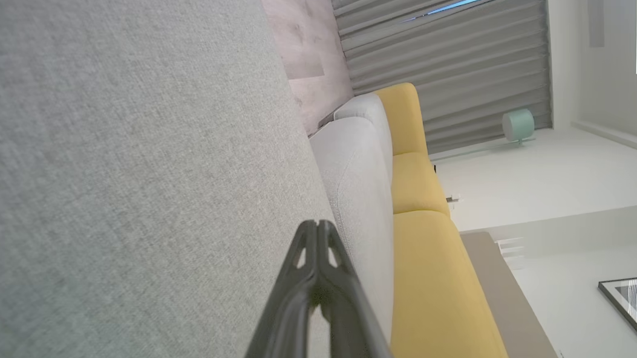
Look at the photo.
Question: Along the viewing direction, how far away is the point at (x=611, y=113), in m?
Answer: About 2.7 meters.

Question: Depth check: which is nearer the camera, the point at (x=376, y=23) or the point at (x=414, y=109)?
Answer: the point at (x=414, y=109)

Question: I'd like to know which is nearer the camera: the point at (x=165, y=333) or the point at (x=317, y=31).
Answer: Closer: the point at (x=165, y=333)

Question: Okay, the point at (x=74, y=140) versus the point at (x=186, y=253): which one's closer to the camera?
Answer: The point at (x=74, y=140) is in front.

